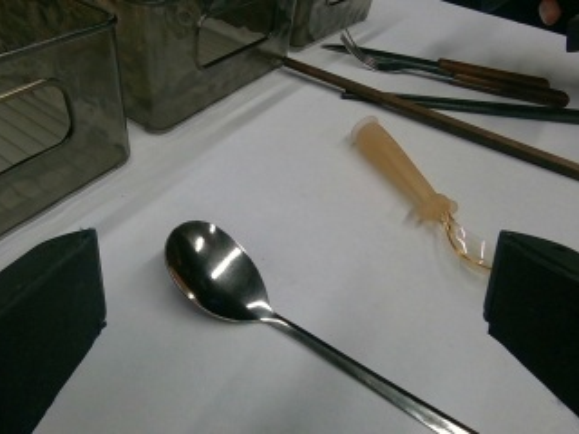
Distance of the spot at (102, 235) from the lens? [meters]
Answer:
0.179 m.
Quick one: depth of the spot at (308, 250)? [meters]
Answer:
0.196 m.
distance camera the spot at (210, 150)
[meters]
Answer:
0.236 m.
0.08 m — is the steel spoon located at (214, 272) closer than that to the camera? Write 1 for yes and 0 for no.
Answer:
0
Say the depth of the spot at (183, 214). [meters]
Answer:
0.198 m.
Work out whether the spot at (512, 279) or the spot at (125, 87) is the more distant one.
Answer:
The spot at (125, 87).
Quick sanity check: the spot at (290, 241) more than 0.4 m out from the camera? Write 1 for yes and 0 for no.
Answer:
0
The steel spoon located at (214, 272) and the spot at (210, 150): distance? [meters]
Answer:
0.099 m.
